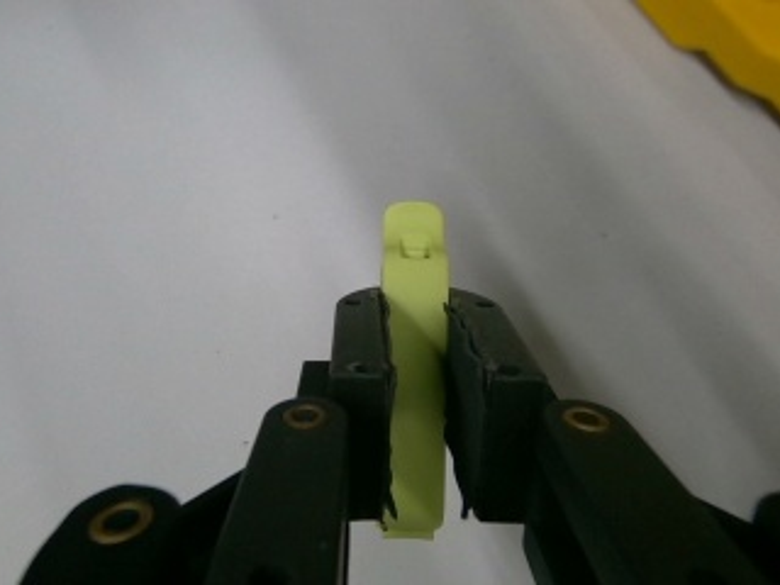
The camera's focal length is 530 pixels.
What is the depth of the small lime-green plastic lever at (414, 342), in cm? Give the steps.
Physical size ≈ 5.4 cm
Edge pixels: (414, 203), (414, 537)
Apparent size = 537 - 203 = 334 px
Depth = focal length · physical size / apparent size = 530 · 5.4 / 334 = 8.6 cm
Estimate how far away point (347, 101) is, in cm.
18.7
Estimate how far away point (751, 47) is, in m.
0.148
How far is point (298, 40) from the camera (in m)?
0.197
